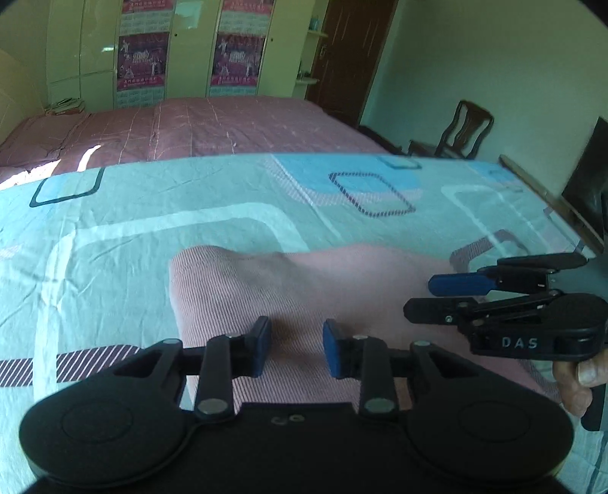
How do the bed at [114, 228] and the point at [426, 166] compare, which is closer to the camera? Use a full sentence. The nearer to the camera, of the bed at [114, 228] and the point at [426, 166], is the bed at [114, 228].
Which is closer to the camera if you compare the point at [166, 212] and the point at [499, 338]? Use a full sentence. Between the point at [499, 338] and the point at [166, 212], the nearer to the camera turns out to be the point at [499, 338].
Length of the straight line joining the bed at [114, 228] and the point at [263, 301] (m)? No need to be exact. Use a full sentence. The bed at [114, 228] and the point at [263, 301] sit about 0.18 m from each other.
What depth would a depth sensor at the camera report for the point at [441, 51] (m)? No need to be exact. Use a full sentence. From the lens, the point at [441, 51] is about 2.01 m away.
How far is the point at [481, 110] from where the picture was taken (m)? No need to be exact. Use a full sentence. The camera's distance to the point at [481, 110] comes out to 1.82 m.
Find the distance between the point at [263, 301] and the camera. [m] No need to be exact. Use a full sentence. In camera coordinates, the point at [263, 301] has a depth of 0.17 m.
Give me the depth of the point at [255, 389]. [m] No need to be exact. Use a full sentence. From the viewpoint of this photo, the point at [255, 389] is 0.13 m away.
